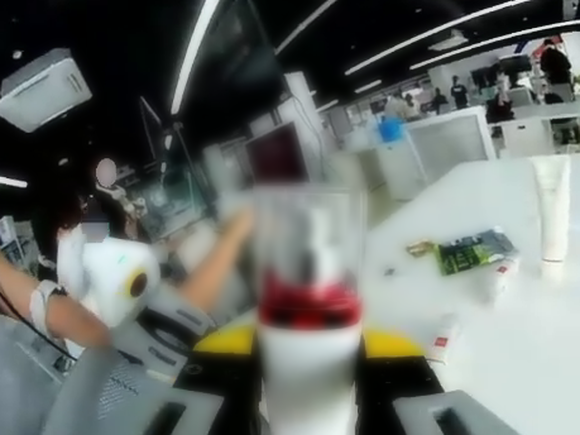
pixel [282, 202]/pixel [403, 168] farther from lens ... pixel [403, 168]
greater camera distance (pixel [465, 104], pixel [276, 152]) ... pixel [465, 104]
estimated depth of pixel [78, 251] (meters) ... 0.15
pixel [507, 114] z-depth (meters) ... 1.60
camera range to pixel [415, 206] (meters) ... 0.77
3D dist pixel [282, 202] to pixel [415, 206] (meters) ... 0.79
